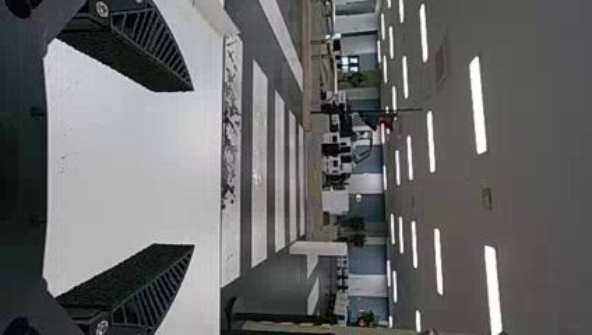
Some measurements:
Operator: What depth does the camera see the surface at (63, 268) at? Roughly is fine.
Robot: 31 cm
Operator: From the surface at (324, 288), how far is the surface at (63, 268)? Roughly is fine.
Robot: 1038 cm
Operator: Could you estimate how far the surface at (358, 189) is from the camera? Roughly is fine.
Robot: 1336 cm
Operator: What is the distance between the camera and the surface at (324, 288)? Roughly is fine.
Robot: 988 cm
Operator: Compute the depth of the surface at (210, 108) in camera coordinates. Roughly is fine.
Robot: 66 cm
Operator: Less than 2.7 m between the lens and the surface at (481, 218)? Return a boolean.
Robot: False
